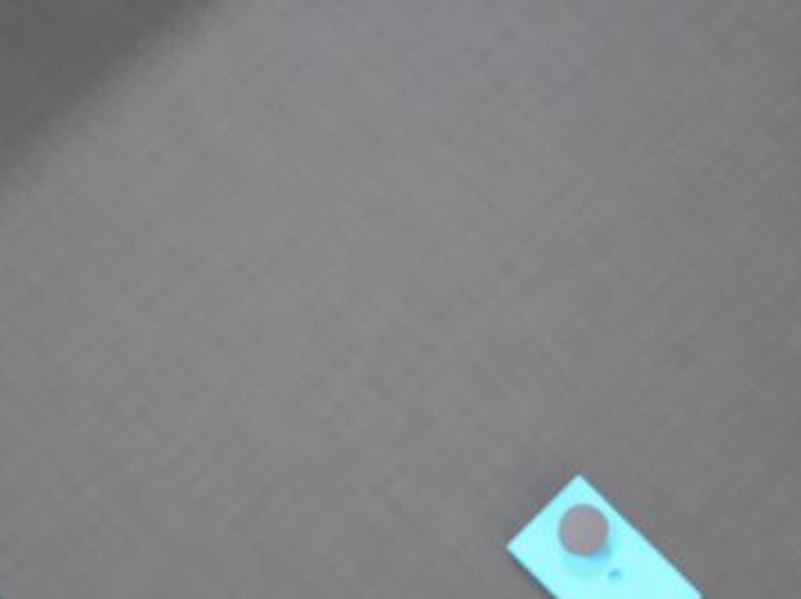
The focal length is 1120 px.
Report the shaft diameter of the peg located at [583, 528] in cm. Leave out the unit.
2.1
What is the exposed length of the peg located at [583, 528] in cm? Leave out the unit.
1.4
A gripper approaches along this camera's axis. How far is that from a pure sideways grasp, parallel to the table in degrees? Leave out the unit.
72
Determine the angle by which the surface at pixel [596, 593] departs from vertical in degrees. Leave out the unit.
89
